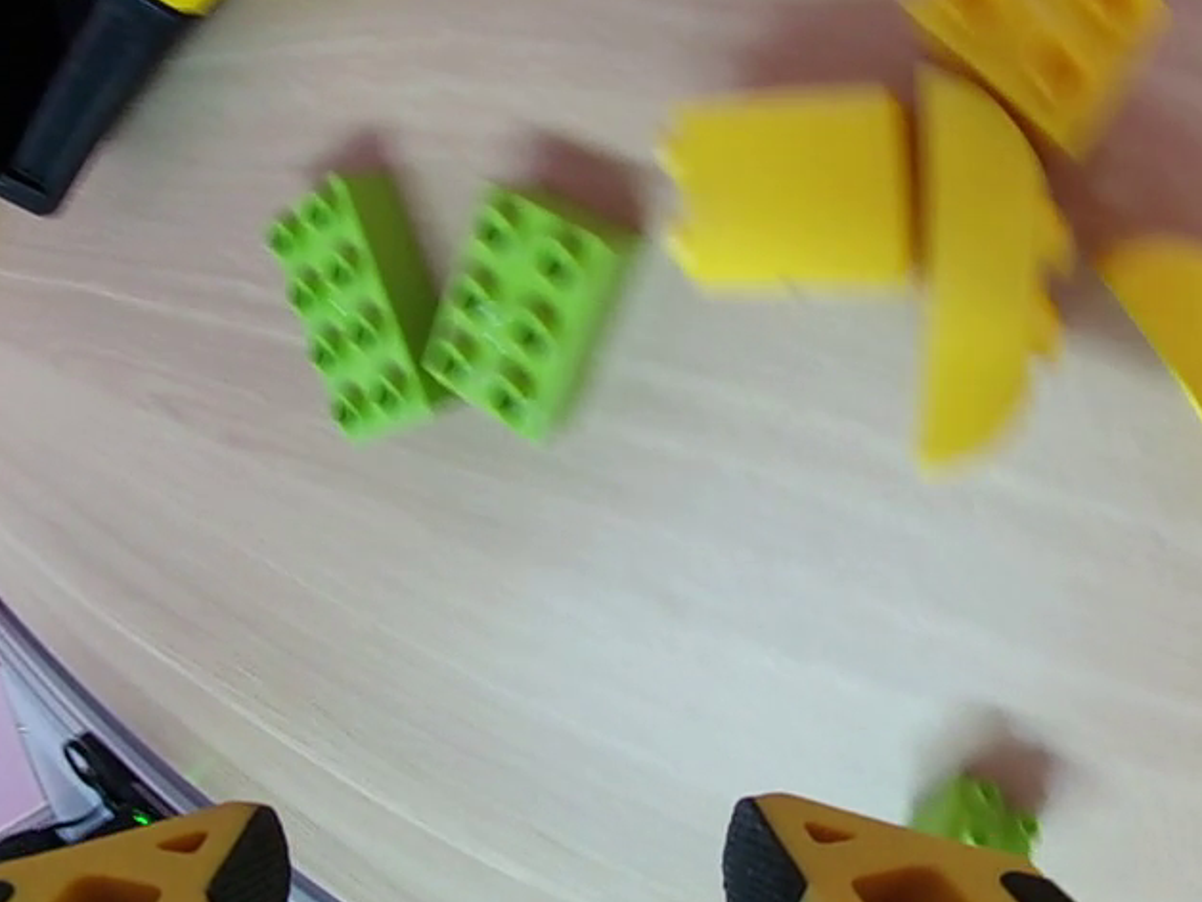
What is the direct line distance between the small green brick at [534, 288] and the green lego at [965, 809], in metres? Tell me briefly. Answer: Straight-line distance, the small green brick at [534, 288] to the green lego at [965, 809]: 0.150 m.
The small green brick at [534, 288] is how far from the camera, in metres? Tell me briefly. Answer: Along the camera's viewing axis, the small green brick at [534, 288] is 0.164 m out.
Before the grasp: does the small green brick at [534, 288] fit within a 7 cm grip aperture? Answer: yes
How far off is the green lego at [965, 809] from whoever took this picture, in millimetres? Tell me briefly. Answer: The distance between the lens and the green lego at [965, 809] is 141 mm.
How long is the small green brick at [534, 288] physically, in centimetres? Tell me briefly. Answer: The longest visible dimension of the small green brick at [534, 288] is 4.8 cm.
